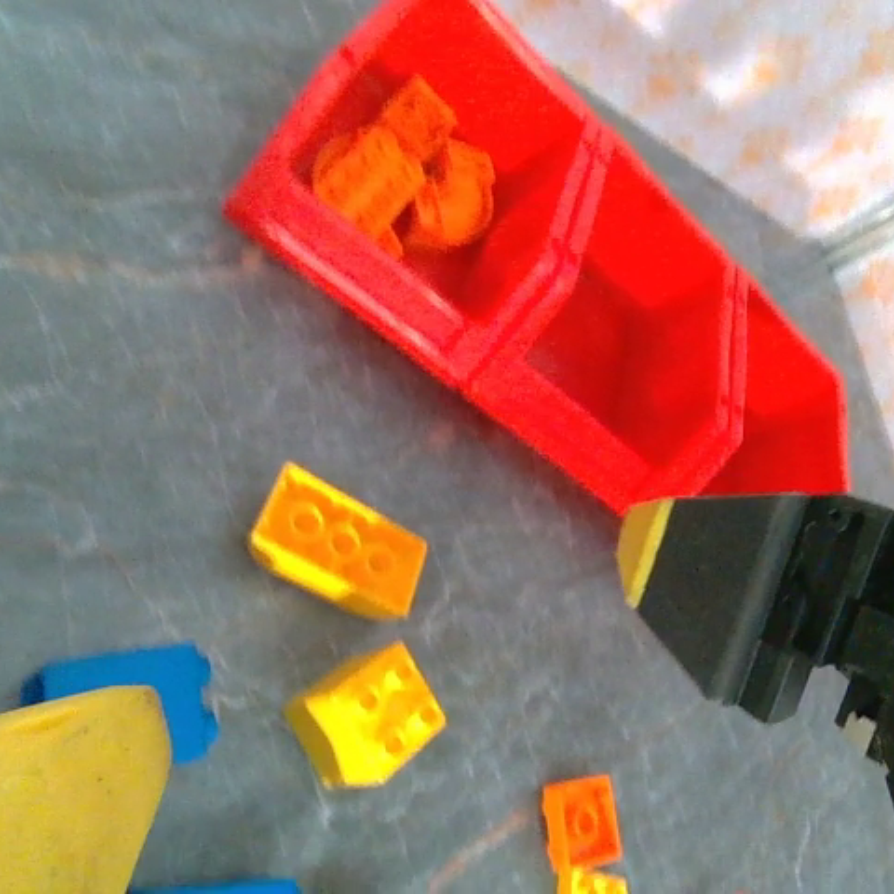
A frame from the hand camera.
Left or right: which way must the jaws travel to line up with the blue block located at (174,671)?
left
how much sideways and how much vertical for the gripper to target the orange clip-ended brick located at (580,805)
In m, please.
right by 0.026; down by 0.196
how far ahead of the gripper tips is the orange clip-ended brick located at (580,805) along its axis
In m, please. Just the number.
0.141
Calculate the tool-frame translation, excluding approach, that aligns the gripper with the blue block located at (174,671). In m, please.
left by 0.097; down by 0.073
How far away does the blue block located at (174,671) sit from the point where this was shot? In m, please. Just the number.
0.205
